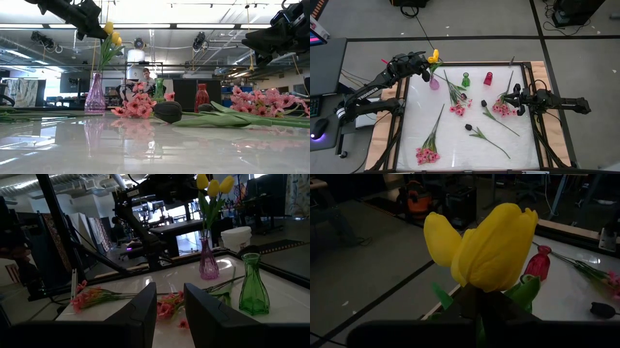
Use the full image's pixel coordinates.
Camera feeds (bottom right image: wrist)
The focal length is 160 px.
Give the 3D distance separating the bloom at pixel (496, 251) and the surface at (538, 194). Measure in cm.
394.7 centimetres
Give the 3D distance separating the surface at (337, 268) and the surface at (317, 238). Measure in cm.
107.8 centimetres
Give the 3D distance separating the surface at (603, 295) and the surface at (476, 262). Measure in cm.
52.7 centimetres
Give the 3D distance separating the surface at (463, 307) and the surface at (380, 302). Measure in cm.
172.5 centimetres
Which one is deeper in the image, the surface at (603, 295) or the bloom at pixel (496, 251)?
the surface at (603, 295)
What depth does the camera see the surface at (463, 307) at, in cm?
6.8 centimetres
